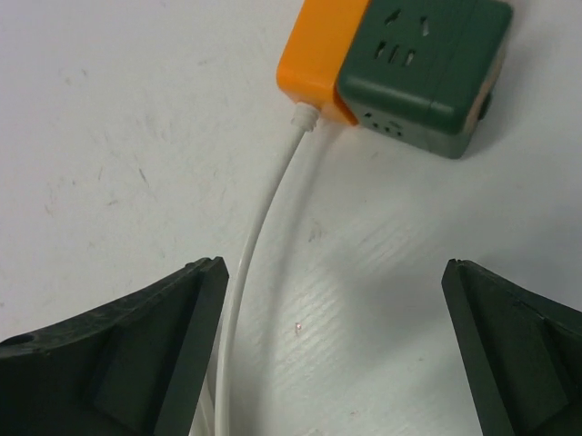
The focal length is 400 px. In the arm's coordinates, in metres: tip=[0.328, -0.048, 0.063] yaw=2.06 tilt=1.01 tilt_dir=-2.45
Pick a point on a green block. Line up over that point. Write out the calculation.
Green block: at (423, 61)
Spot straight below the gripper: (372, 264)
Gap right in the picture ≈ 0.035 m
Gap up in the picture ≈ 0.080 m
Picture right, in the arm's axes = (cos(yaw), sin(yaw)) = (cos(2.06), sin(2.06)) = (-0.470, 0.883)
Picture up, in the arm's axes = (-sin(yaw), cos(yaw)) = (-0.883, -0.470)
Move = gap right × picture right + gap up × picture up = 0.035 × (-0.470, 0.883) + 0.080 × (-0.883, -0.470) = (-0.087, -0.007) m
Goal = tip + move = (0.328, -0.048) + (-0.087, -0.007) = (0.241, -0.055) m
Length of the move = √((-0.087)² + (-0.007)²) = 0.087 m
Already lined up (within 0.02 m)? 0.087 ≥ 0.02, so no
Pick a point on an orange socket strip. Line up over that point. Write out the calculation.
Orange socket strip: at (319, 49)
Spot straight below the gripper: (372, 264)
Gap right in the picture ≈ -0.011 m
Gap up in the picture ≈ 0.096 m
Picture right, in the arm's axes = (cos(yaw), sin(yaw)) = (cos(2.06), sin(2.06)) = (-0.470, 0.883)
Picture up, in the arm's axes = (-sin(yaw), cos(yaw)) = (-0.883, -0.470)
Move = gap right × picture right + gap up × picture up = -0.011 × (-0.470, 0.883) + 0.096 × (-0.883, -0.470) = (-0.080, -0.055) m
Goal = tip + move = (0.328, -0.048) + (-0.080, -0.055) = (0.248, -0.103) m
Length of the move = √((-0.080)² + (-0.055)²) = 0.097 m
Already lined up (within 0.02 m)? 0.097 ≥ 0.02, so no
